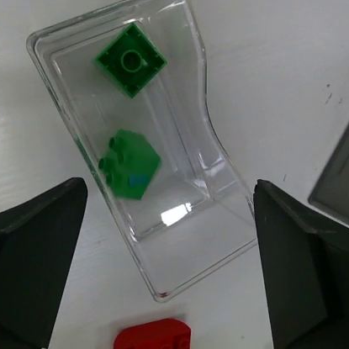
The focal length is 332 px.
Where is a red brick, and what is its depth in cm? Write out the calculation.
Location: (153, 337)
Opposite edges: (118, 333), (191, 333)
Size in the image = 191 - 118 = 73 px
True size ≈ 5.9 cm
Distance from the camera = focal length * true size / size in the image = 332 * 5.9 / 73 = 26.8 cm
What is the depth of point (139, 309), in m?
0.266
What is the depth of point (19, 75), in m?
0.197
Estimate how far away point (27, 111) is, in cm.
20.3
